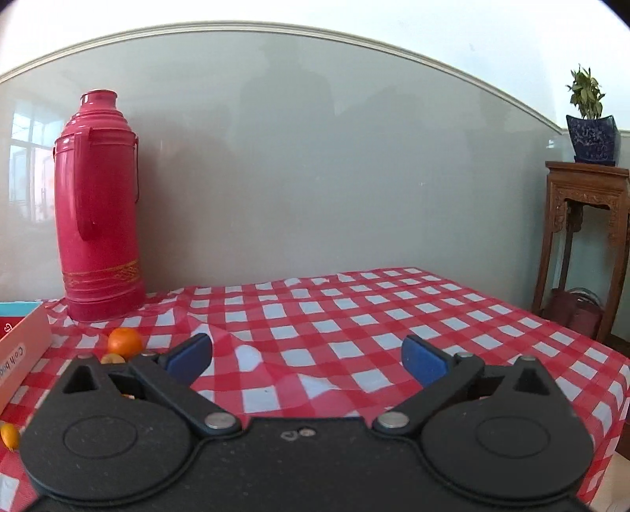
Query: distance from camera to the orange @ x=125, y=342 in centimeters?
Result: 25.1cm
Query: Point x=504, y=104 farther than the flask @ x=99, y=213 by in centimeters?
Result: 34.6cm
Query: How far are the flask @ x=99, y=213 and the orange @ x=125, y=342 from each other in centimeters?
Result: 19.2cm
